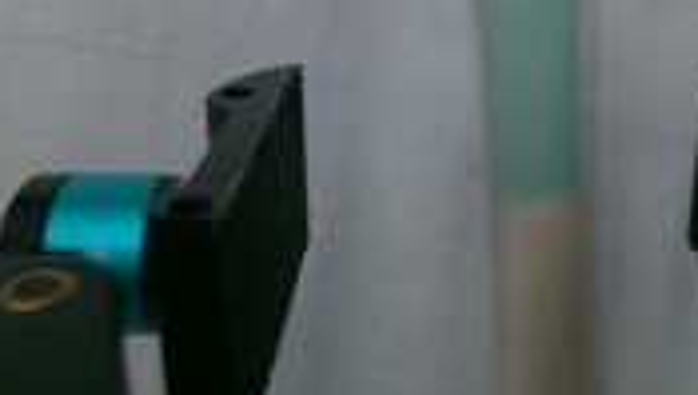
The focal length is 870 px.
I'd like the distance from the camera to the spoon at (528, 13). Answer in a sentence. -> Relative to the camera, the spoon at (528, 13) sits at a depth of 12.5 cm.
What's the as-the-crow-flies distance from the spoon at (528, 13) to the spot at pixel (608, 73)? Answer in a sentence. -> A string stretched from the spoon at (528, 13) to the spot at pixel (608, 73) would measure 1.5 cm.
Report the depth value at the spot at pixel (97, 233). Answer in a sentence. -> From where the picture was taken, the spot at pixel (97, 233) is about 8.0 cm away.
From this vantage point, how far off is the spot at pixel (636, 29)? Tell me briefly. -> The depth of the spot at pixel (636, 29) is 12.5 cm.
